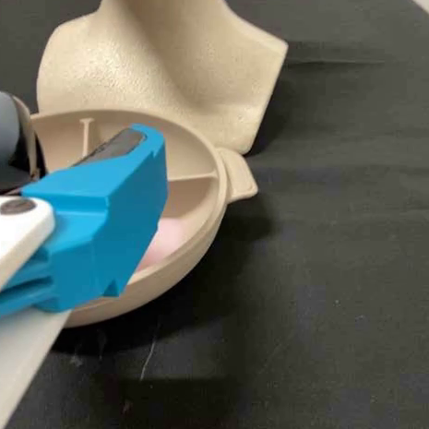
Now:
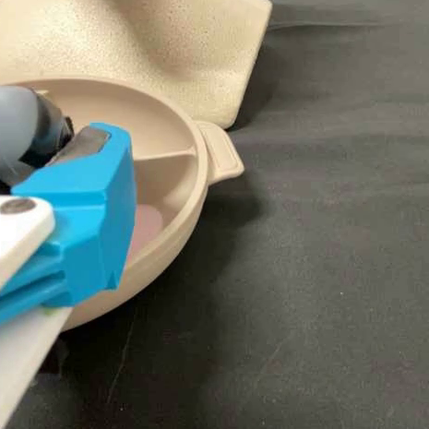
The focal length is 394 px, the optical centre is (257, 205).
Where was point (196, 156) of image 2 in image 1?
[217, 178]
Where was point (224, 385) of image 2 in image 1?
[234, 372]
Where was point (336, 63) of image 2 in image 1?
[343, 97]
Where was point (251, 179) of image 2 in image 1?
[264, 200]
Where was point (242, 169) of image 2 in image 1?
[256, 190]
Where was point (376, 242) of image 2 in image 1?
[370, 259]
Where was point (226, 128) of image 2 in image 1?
[243, 154]
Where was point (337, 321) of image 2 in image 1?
[331, 324]
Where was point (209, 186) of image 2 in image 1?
[228, 205]
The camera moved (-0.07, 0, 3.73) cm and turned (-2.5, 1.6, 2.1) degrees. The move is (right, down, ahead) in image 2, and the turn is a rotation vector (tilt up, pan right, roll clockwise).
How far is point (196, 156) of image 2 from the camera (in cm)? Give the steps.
In image 1: (217, 178)
Lens distortion: small
Corrected for the turn = (217, 178) rotated by (2.5, -1.6, -2.1) degrees = (204, 162)
Disparity in x = 204 - 196 = 8 px, too small to triangulate
Depth ~ 20.9 cm
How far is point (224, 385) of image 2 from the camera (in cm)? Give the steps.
In image 1: (234, 372)
Lens distortion: small
Corrected for the turn = (234, 372) rotated by (2.5, -1.6, -2.1) degrees = (229, 353)
Disparity in y = 353 - 385 = -32 px
Pixels from centre = 353 - 205 = 148 px
Depth = (focal length * move down - pixels from centre * move ahead) / disparity = (394 * 0 - 148 * 3.73) / (-32) = (0 - 552.04) / (-32) = -552.04 / (-32) = 17.3 cm
